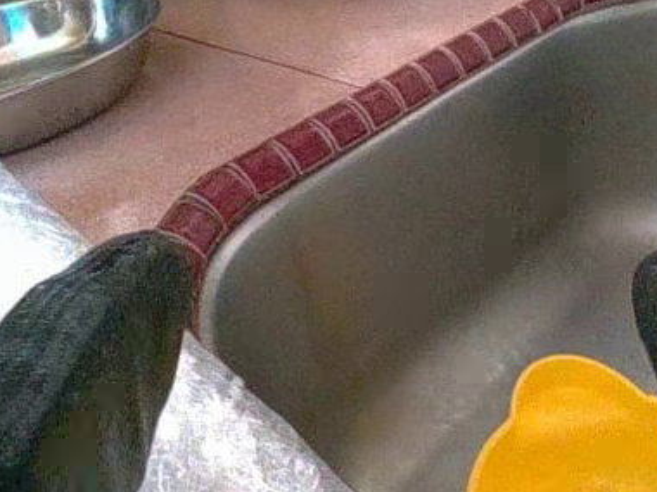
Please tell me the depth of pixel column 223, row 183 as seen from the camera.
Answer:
9.8 in
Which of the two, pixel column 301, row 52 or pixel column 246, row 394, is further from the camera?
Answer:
Pixel column 301, row 52
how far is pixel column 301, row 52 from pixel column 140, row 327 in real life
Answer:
10.8 in
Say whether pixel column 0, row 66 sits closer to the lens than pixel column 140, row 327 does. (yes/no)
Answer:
No
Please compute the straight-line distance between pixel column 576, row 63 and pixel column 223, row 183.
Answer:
8.0 in
